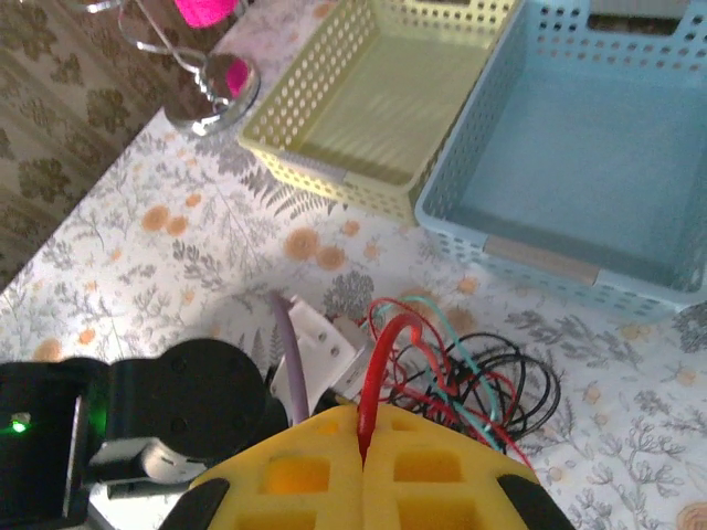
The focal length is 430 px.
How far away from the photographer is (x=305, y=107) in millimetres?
521

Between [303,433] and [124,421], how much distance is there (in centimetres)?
13.2

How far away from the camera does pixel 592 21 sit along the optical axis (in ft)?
1.416

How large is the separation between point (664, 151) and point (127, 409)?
0.481 metres

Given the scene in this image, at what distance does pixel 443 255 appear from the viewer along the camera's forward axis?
414 mm

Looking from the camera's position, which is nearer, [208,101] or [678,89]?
[678,89]

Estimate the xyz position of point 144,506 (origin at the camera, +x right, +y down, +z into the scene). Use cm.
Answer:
(-19.5, 22.2, 39.1)

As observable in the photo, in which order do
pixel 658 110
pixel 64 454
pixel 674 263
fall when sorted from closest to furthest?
1. pixel 64 454
2. pixel 674 263
3. pixel 658 110

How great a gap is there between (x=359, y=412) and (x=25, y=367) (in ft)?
0.731

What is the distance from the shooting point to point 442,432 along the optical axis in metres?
0.077

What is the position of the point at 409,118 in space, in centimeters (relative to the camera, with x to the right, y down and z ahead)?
(6.2, -17.2, 50.8)

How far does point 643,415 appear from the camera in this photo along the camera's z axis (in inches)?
12.70

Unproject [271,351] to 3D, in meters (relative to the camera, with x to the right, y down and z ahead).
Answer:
(-0.085, 0.086, 0.427)

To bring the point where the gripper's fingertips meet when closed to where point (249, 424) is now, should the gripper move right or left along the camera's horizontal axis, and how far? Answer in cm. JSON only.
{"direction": "left", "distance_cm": 5.1}

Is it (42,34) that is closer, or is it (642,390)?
(642,390)

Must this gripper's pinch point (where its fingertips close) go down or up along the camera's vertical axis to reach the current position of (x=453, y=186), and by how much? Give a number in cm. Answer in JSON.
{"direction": "up", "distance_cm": 11.1}

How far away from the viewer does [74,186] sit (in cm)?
66.4

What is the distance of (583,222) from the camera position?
0.397 meters

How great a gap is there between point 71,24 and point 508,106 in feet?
1.934

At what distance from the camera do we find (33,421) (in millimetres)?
211

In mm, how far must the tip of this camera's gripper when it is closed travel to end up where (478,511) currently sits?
38

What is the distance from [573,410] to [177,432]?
29.4 centimetres

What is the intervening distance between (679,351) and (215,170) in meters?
0.529

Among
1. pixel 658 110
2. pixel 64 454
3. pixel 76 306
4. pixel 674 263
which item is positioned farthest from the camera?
pixel 76 306

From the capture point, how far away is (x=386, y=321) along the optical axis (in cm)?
40.9

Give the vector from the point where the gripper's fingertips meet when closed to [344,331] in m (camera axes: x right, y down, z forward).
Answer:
(-0.009, 0.008, 0.188)

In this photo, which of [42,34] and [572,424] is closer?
[572,424]
